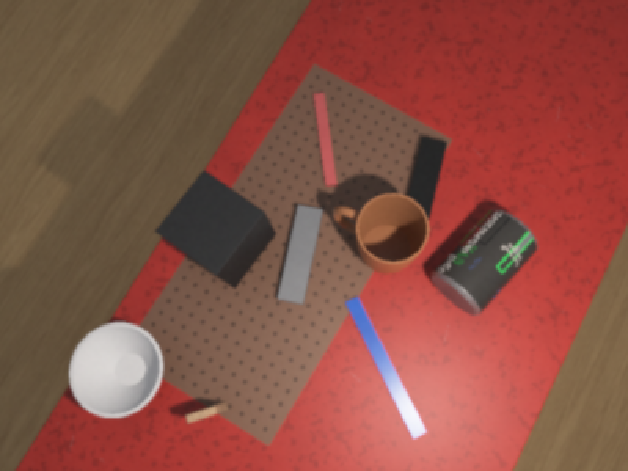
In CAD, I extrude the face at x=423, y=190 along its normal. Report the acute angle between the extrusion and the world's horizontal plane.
90°
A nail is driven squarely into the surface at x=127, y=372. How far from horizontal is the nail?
90°
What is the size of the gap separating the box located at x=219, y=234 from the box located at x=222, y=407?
0.137 m
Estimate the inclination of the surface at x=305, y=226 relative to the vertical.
90°
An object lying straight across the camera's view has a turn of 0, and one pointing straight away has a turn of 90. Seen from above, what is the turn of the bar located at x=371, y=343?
64°
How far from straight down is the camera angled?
15°
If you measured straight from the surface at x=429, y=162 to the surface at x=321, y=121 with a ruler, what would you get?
0.151 m
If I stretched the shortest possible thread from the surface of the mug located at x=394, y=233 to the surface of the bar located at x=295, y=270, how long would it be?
0.029 m
